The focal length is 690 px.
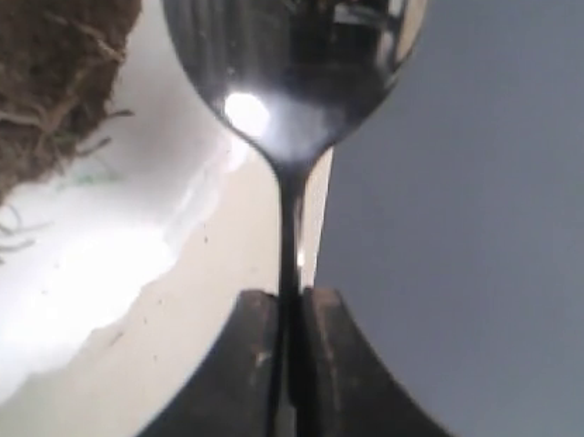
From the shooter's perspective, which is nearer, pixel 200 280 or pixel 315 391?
pixel 315 391

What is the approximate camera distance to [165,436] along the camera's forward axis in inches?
3.00

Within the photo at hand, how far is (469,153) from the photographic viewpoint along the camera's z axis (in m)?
0.73

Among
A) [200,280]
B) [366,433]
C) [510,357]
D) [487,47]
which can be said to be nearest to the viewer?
[366,433]

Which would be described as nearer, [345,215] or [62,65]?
[62,65]

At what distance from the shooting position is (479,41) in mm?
668

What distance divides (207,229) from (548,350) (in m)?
0.59

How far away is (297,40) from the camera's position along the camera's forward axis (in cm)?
10.7

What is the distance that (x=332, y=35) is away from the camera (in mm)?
107

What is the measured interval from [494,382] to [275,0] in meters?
0.83

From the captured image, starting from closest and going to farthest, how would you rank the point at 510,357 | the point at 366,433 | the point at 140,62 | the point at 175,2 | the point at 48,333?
1. the point at 366,433
2. the point at 175,2
3. the point at 48,333
4. the point at 140,62
5. the point at 510,357

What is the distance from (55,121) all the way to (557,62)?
59.3 centimetres

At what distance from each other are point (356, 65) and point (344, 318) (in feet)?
0.13

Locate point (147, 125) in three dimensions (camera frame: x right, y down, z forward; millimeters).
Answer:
(-31, -20, 148)

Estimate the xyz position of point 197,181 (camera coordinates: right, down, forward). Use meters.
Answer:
(-0.020, -0.008, 0.149)

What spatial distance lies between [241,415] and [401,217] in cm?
75.6

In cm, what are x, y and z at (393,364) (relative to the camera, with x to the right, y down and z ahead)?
(13.4, 19.3, 94.4)

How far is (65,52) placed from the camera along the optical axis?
0.14 metres

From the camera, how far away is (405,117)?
0.76 m

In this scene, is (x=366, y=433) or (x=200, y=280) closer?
(x=366, y=433)

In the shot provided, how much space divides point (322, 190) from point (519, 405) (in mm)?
547

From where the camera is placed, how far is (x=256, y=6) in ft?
0.35

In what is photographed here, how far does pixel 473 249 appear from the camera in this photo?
790 mm
